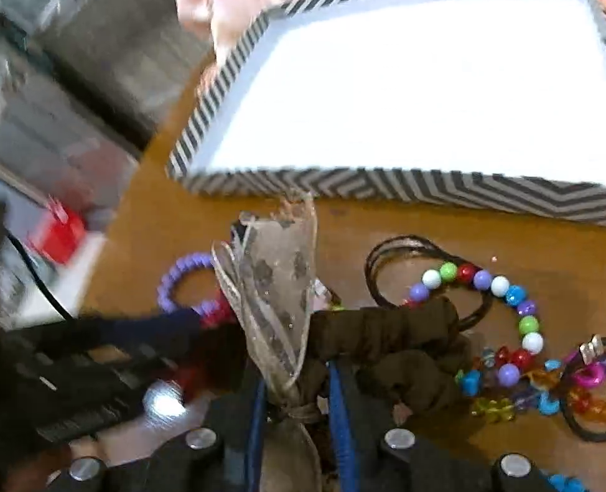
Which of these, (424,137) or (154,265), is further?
(154,265)

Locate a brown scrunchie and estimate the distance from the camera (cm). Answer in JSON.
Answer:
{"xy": [396, 339], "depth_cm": 12.8}

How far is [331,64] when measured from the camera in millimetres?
313

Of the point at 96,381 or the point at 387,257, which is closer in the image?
the point at 96,381

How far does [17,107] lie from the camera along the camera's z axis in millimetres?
1278

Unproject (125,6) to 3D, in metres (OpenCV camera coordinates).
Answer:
(-0.460, -0.642, 0.782)

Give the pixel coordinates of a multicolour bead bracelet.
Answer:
[489, 295]

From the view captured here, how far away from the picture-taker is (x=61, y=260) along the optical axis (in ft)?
7.566

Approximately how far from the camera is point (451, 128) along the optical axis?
8.74 inches

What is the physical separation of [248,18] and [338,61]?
0.156 metres

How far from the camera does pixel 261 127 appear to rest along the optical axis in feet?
1.052

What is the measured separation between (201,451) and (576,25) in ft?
1.122

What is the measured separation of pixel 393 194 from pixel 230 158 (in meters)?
0.167

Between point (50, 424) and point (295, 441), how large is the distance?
92 millimetres

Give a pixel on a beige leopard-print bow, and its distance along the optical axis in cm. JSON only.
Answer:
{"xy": [279, 283], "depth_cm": 12.3}

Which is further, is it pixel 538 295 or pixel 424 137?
pixel 424 137

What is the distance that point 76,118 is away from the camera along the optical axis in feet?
3.819

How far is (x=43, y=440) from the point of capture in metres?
0.106

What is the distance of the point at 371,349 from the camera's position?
0.129m

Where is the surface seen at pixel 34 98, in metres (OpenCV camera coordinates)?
(-0.965, -0.553, 1.057)
